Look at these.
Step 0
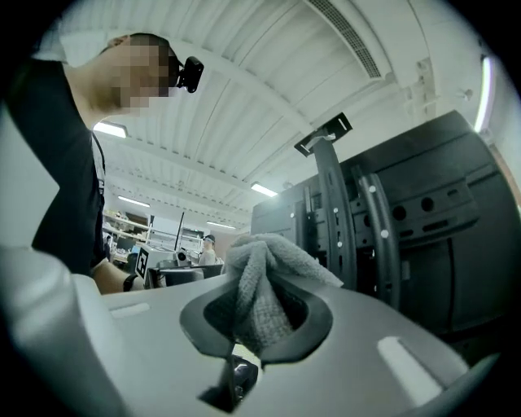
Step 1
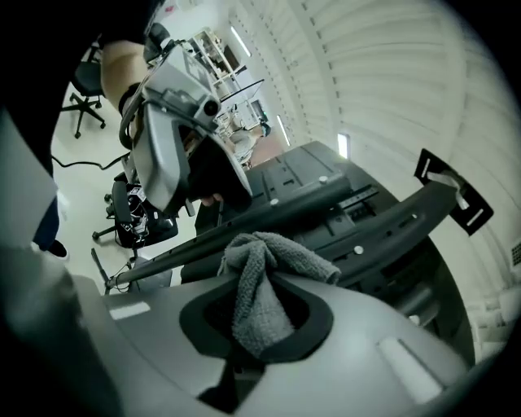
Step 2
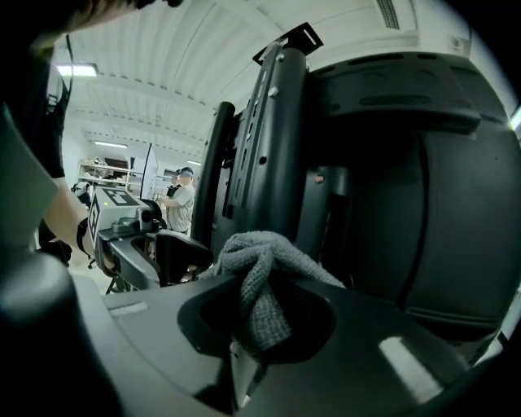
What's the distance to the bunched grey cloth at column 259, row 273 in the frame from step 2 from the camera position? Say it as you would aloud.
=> three inches
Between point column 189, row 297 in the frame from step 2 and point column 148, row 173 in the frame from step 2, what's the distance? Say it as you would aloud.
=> sixty-six inches
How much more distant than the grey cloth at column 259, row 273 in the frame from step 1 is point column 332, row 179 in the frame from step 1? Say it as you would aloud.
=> four inches
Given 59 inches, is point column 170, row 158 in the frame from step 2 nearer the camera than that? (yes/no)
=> no
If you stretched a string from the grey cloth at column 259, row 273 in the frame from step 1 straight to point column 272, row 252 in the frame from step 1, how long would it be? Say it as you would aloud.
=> one inch
